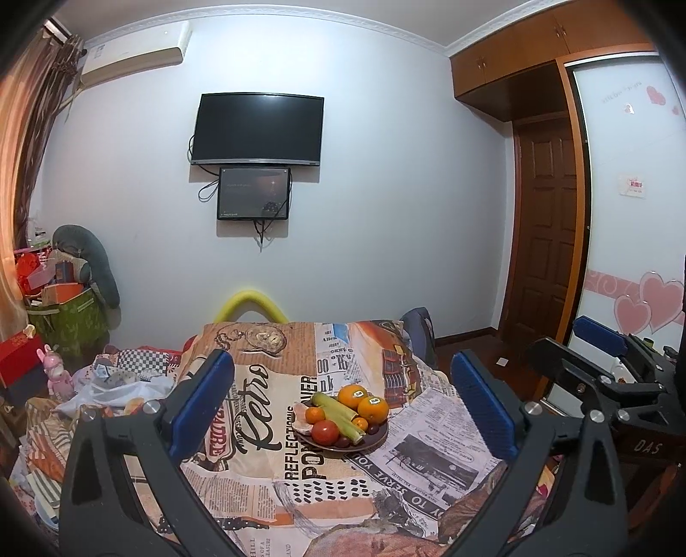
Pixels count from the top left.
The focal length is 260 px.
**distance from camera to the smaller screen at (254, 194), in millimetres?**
1282 millimetres

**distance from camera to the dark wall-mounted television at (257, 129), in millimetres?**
1212 millimetres

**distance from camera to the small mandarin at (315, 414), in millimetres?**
432 millimetres

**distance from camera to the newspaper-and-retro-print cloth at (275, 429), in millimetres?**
441 millimetres

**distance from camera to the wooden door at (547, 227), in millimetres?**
1597 millimetres

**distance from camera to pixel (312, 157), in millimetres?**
1347 millimetres

